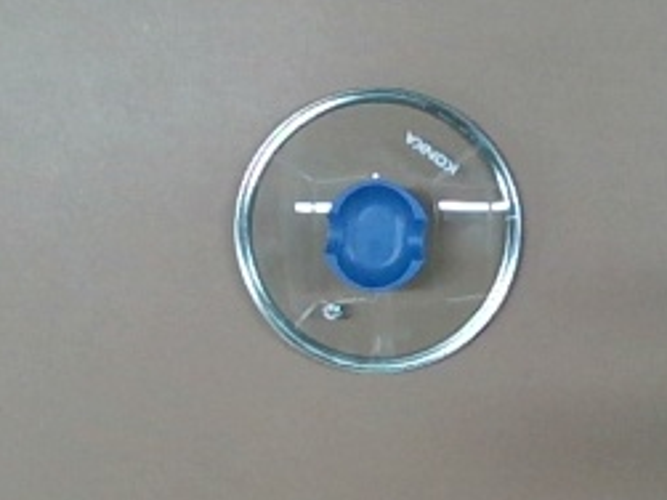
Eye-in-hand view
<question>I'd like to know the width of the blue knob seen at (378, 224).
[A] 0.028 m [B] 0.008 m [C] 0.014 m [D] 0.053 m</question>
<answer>[D] 0.053 m</answer>
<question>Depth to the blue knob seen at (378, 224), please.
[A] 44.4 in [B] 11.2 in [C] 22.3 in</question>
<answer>[C] 22.3 in</answer>
